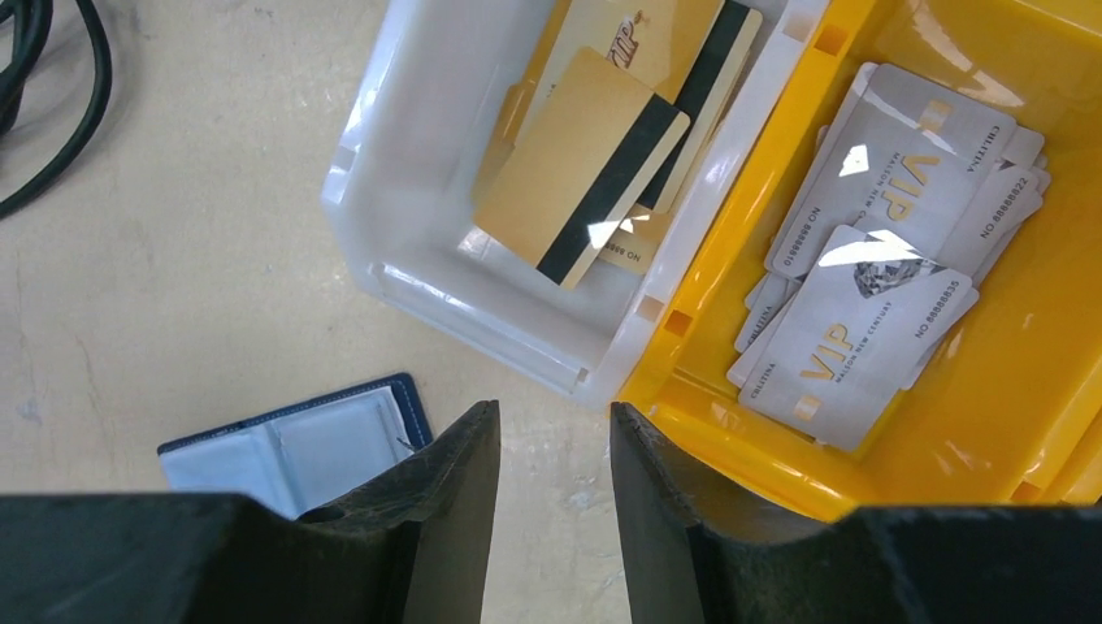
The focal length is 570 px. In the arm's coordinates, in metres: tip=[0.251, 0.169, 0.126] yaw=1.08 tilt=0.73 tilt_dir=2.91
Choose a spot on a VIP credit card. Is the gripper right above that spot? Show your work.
VIP credit card: pixel (877, 299)
Going straight down, the gripper lands at: (594, 371)
Offset right in the image ≈ 0.106 m
Offset up in the image ≈ 0.026 m
Image right, in the arm's axes = (cos(yaw), sin(yaw)) = (cos(1.08), sin(1.08)) = (0.471, 0.882)
Image up, in the arm's axes = (-sin(yaw), cos(yaw)) = (-0.882, 0.471)
Move = offset right · image right + offset up · image up = 0.106 · (0.471, 0.882) + 0.026 · (-0.882, 0.471) = (0.027, 0.106) m
New position = tip + move = (0.251, 0.169) + (0.027, 0.106) = (0.278, 0.275) m
Length of the move = √(0.027² + 0.106²) = 0.109 m
Lined up (within 0.02 m)? 0.109 ≥ 0.02, so no
